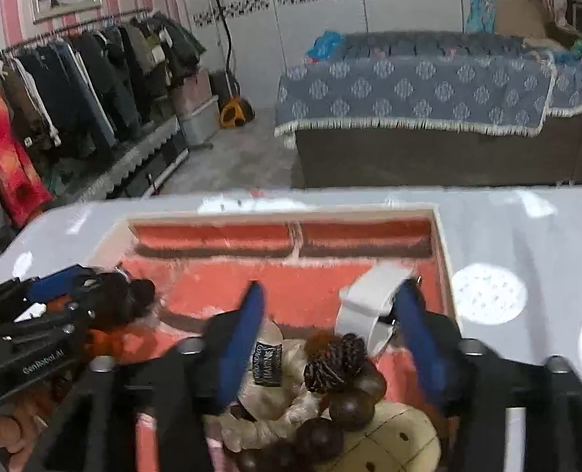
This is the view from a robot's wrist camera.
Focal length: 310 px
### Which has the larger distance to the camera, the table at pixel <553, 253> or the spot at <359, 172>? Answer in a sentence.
Checking the table at pixel <553, 253> against the spot at <359, 172>, the farther from the camera turns out to be the spot at <359, 172>.

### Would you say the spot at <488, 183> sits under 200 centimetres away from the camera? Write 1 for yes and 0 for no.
1

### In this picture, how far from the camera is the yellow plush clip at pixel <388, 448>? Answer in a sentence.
The yellow plush clip at pixel <388, 448> lies at roughly 10 centimetres from the camera.

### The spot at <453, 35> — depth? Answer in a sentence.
Judging by eye, the spot at <453, 35> is 212 centimetres from the camera.

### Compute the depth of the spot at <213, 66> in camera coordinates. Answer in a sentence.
The spot at <213, 66> appears at a camera distance of 304 centimetres.

